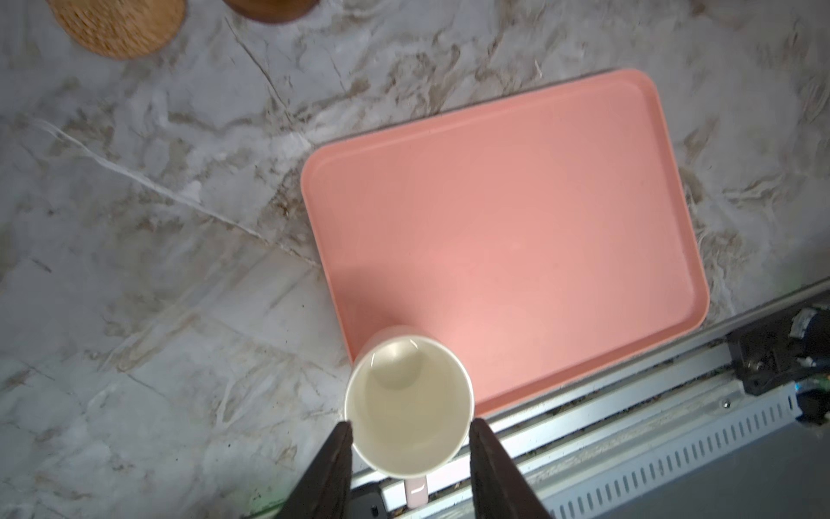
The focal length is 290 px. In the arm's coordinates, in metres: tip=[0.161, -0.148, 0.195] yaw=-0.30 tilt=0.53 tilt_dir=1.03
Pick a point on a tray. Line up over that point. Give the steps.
Tray: pixel (502, 224)
Spot straight below the gripper: (378, 340)
Offset right in the image ~ 0.126 m
Offset up in the image ~ 0.108 m
Image right, in the arm's axes = (cos(yaw), sin(yaw)) = (cos(-0.30), sin(-0.30)) = (0.955, -0.296)
Image up, in the arm's axes = (-sin(yaw), cos(yaw)) = (0.296, 0.955)
Move = offset right * image right + offset up * image up = 0.126 * (0.955, -0.296) + 0.108 * (0.296, 0.955) = (0.152, 0.066) m
New position = tip + move = (0.161, -0.148) + (0.152, 0.066) = (0.313, -0.082) m
Length of the move = sqrt(0.152**2 + 0.066**2) = 0.166 m
Lined up already (within 0.02 m)? 0.166 >= 0.02, so no
